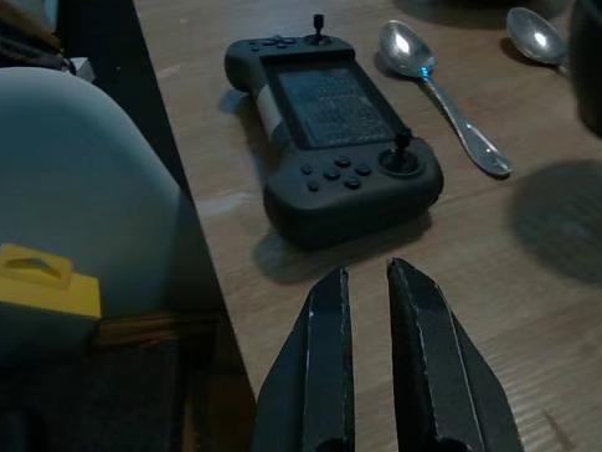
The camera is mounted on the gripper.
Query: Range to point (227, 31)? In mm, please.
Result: Around 478 mm
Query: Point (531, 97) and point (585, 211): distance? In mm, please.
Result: Around 125 mm
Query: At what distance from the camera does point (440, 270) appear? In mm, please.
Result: Around 254 mm
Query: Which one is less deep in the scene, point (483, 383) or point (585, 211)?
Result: Point (483, 383)
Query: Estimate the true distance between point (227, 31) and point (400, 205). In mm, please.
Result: Around 308 mm
